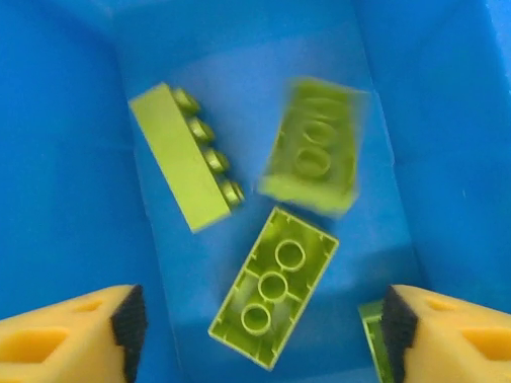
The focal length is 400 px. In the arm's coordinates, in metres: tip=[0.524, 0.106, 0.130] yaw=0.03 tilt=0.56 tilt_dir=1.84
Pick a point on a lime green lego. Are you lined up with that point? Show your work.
Lime green lego: pixel (290, 254)
Where the gripper would land: (290, 250)
Error right in the picture ≈ 0.000 m
Error up in the picture ≈ -0.002 m
Picture right, in the arm's axes = (cos(yaw), sin(yaw)) = (cos(0.03), sin(0.03)) = (1.000, 0.030)
Picture up, in the arm's axes = (-sin(yaw), cos(yaw)) = (-0.030, 1.000)
Move = error right × picture right + error up × picture up = 0.000 × (1.000, 0.030) + (-0.002) × (-0.030, 1.000) = (0.000, -0.002) m
Target = tip + move = (0.524, 0.106) + (0.000, -0.002) = (0.524, 0.104) m
Length of the move = √(0.000² + (-0.002)²) = 0.002 m
Lined up (within 0.02 m)? 0.002 < 0.02, so yes
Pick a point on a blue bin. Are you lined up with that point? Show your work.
Blue bin: pixel (447, 15)
Where the gripper would land: (290, 250)
Error right in the picture ≈ 0.048 m
Error up in the picture ≈ 0.075 m
Picture right, in the arm's axes = (cos(yaw), sin(yaw)) = (cos(0.03), sin(0.03)) = (1.000, 0.030)
Picture up, in the arm's axes = (-sin(yaw), cos(yaw)) = (-0.030, 1.000)
Move = error right × picture right + error up × picture up = 0.048 × (1.000, 0.030) + 0.075 × (-0.030, 1.000) = (0.046, 0.076) m
Target = tip + move = (0.524, 0.106) + (0.046, 0.076) = (0.570, 0.182) m
Length of the move = √(0.046² + 0.076²) = 0.089 m
Lined up (within 0.02 m)? 0.089 ≥ 0.02, so no
